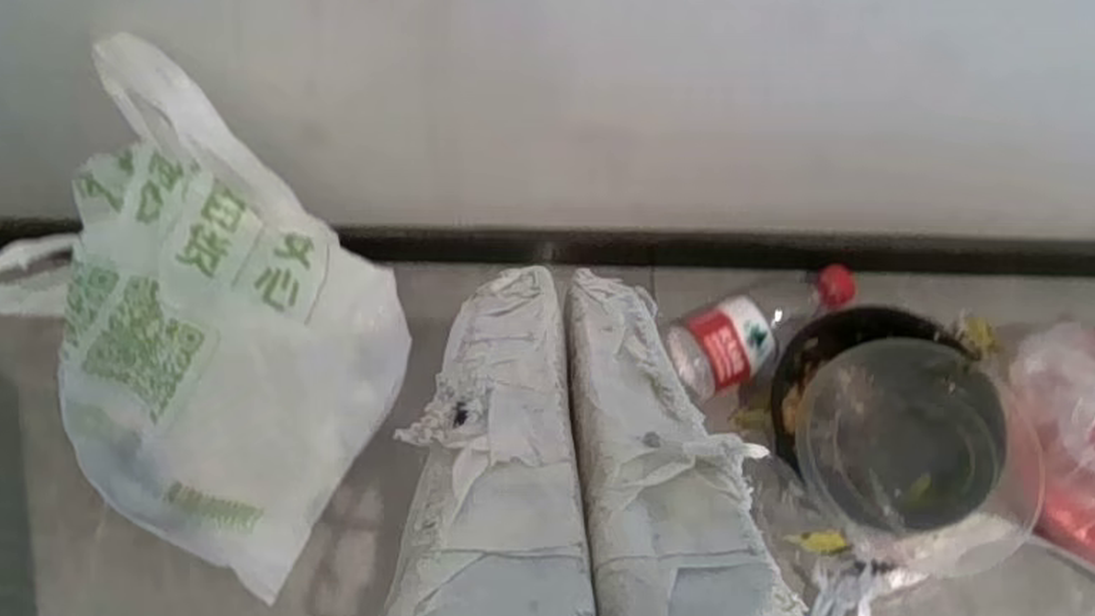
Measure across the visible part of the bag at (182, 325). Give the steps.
Real size ~ 24.4 cm
Opposite edges: (89, 479), (275, 174)
Size in the image = sqrt((275 - 89)**2 + (479 - 174)**2) = 357 px
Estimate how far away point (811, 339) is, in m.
0.690
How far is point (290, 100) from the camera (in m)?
0.625
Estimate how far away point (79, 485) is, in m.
0.722
